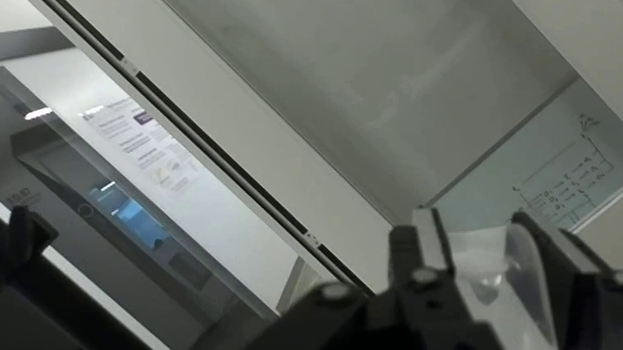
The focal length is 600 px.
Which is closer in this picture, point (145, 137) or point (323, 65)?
point (323, 65)

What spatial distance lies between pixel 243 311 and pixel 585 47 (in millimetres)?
2718

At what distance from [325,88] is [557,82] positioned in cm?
65.8

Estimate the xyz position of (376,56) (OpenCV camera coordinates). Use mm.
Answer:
(187, -339, 1709)

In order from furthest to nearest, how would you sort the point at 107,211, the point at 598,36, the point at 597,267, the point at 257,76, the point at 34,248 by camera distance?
the point at 107,211, the point at 257,76, the point at 598,36, the point at 34,248, the point at 597,267

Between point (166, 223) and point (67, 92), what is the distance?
3.041 feet

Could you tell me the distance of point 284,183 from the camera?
1.729 meters

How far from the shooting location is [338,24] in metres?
1.697

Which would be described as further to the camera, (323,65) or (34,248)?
(323,65)

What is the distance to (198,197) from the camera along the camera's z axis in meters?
3.561

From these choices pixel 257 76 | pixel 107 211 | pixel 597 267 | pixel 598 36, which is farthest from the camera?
pixel 107 211

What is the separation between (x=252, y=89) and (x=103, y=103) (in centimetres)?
223.2

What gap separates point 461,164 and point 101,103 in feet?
8.381

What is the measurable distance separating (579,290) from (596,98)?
1622 mm

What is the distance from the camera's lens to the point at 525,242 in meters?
0.164

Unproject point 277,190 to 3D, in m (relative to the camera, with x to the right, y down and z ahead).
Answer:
(-0.095, 0.045, 1.736)

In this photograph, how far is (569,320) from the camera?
13.5cm

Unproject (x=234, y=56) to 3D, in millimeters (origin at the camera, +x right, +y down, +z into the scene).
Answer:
(-221, -345, 1792)

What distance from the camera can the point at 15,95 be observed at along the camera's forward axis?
3.502 meters

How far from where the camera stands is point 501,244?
0.173 meters

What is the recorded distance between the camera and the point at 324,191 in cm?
171.0

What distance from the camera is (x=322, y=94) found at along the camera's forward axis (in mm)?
1778
